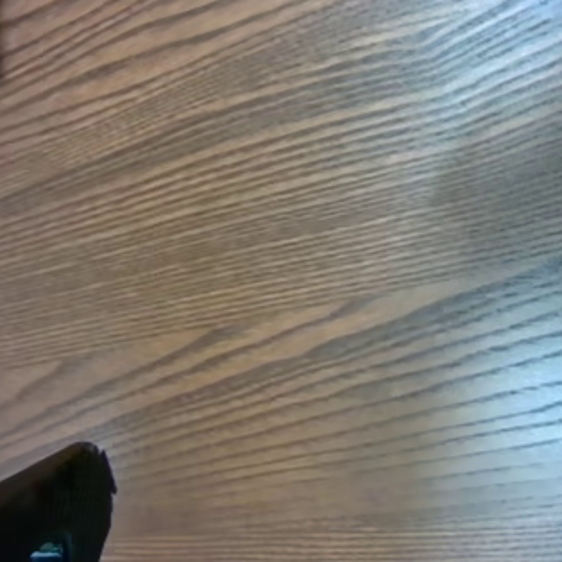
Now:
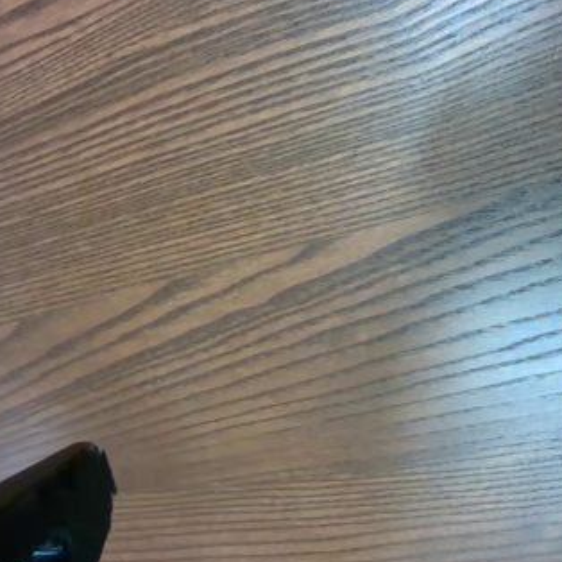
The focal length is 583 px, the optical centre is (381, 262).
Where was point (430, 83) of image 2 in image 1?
[474, 156]
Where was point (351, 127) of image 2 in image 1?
[396, 193]
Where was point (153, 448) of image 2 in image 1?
[181, 491]
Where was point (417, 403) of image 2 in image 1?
[448, 460]
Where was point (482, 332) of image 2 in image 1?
[515, 393]
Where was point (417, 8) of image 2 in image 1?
[465, 87]
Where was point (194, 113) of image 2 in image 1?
[246, 173]
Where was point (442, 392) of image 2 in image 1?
[473, 450]
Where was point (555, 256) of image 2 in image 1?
out of view
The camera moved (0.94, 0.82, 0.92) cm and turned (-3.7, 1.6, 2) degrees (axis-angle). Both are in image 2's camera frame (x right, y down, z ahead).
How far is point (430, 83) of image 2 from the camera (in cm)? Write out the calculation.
Same point in image 1: (474, 156)
Lens distortion: small
Corrected for the turn = (474, 156) rotated by (3.7, -1.6, -2) degrees = (454, 114)
Parallax in y = 114 - 83 = 31 px
Pixels from centre = 114 - 262 = -148 px
Depth = (focal length * move down - pixels from centre * move ahead) / parallax = (583 * 0.82 - (-148) * 0.92) / 31 = (478.06 - (-136.16)) / 31 = 614.22 / 31 = 19.8 cm
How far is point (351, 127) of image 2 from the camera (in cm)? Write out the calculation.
Same point in image 1: (396, 193)
Lens distortion: small
Corrected for the turn = (396, 193) rotated by (3.7, -1.6, -2) degrees = (377, 154)
Parallax in y = 154 - 127 = 27 px
Pixels from centre = 154 - 262 = -108 px
Depth = (focal length * move down - pixels from centre * move ahead) / parallax = (583 * 0.82 - (-108) * 0.92) / 27 = (478.06 - (-99.36)) / 27 = 577.42 / 27 = 21.4 cm
